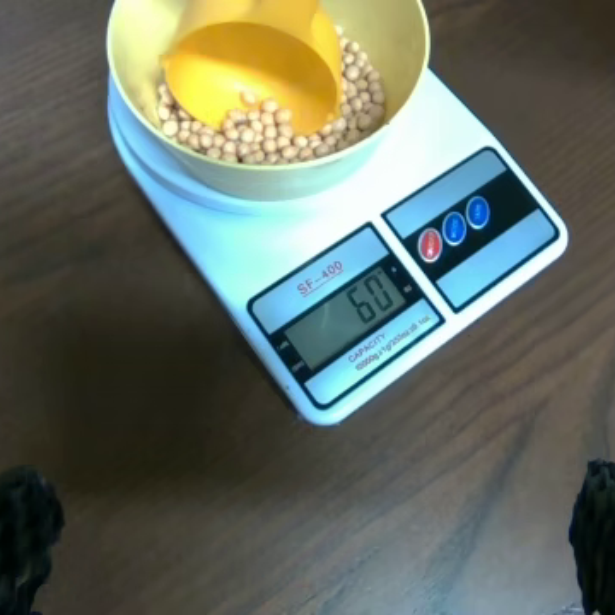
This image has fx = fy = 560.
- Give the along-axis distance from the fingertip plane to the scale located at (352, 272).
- 15.3 centimeters
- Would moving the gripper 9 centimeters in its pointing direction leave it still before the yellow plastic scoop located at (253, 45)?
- yes
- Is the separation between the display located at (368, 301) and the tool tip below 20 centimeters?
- yes
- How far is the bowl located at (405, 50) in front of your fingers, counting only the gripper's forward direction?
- 17.6 centimeters
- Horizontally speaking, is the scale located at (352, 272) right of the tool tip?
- yes
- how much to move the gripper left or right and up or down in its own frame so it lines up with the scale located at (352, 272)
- right by 1.5 centimeters and down by 2.0 centimeters
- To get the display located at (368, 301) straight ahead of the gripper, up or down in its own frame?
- down
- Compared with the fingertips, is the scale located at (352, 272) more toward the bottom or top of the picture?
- top
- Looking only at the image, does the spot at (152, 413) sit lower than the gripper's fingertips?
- no
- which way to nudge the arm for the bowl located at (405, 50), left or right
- right
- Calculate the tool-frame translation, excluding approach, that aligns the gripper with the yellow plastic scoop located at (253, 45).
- left by 2.5 centimeters and up by 6.9 centimeters
